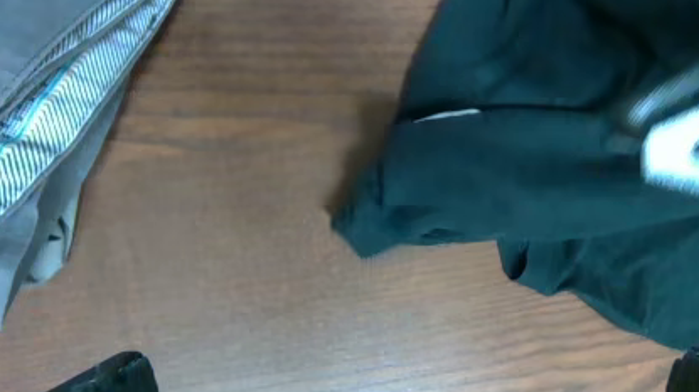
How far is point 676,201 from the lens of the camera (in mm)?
342

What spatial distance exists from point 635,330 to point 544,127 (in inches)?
5.60

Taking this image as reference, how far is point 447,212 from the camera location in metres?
0.322

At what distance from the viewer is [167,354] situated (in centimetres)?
30.8

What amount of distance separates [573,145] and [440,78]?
9.8 cm

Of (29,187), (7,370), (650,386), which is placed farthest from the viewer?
(650,386)

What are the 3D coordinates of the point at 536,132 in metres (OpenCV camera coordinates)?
(0.121, -0.042, 0.343)

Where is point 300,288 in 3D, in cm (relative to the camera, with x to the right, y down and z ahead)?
(-2.7, 5.3, 31.9)

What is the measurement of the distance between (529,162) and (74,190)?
260mm

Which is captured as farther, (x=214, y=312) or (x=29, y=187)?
(x=214, y=312)

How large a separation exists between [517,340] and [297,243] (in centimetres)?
14.4

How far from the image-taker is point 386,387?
0.312 meters

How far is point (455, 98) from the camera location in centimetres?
34.6

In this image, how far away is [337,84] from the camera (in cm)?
34.3

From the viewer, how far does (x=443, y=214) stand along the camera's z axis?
322 mm

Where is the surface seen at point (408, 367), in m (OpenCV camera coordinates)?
(0.035, 0.099, 0.315)

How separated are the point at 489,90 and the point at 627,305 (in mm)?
164

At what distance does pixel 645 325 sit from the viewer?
328mm

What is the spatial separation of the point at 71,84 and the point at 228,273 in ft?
0.405

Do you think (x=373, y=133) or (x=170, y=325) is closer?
(x=170, y=325)

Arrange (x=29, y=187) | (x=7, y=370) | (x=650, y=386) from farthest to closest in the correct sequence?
(x=650, y=386) > (x=7, y=370) > (x=29, y=187)

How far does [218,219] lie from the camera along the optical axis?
32.3 cm
